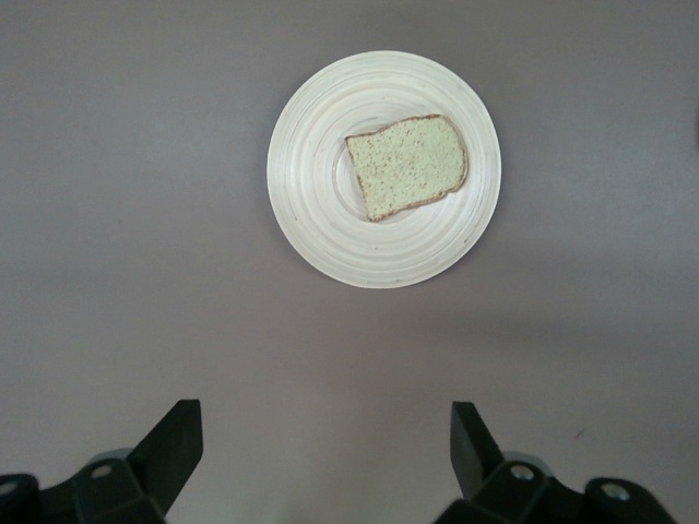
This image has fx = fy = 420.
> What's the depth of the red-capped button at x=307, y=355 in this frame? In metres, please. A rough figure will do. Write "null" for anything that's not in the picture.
null
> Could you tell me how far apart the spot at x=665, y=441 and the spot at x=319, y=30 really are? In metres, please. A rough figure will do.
Around 0.77 meters
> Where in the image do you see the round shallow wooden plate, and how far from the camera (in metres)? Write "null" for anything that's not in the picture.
x=327, y=236, 0.58 meters
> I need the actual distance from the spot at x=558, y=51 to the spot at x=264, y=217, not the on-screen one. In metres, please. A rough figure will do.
Around 0.45 meters
